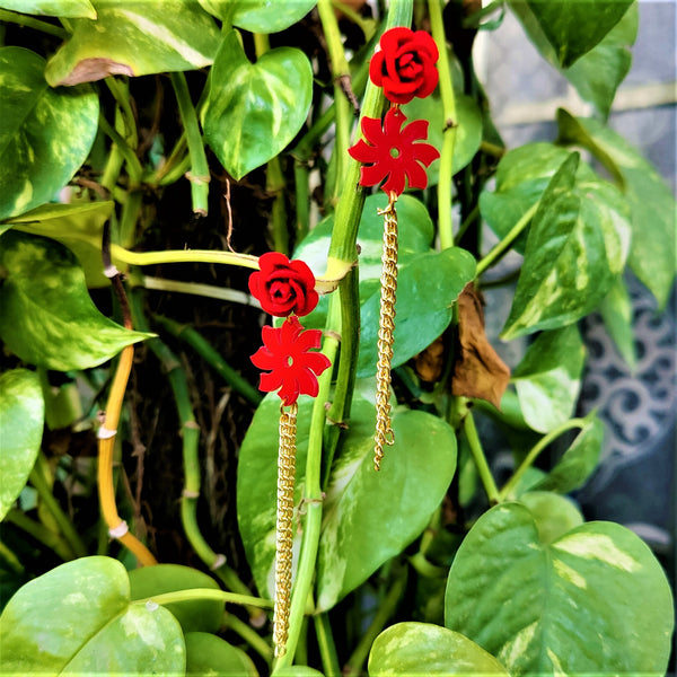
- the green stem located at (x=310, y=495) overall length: 9cm
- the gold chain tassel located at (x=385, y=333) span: 6cm
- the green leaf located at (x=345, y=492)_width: 6cm
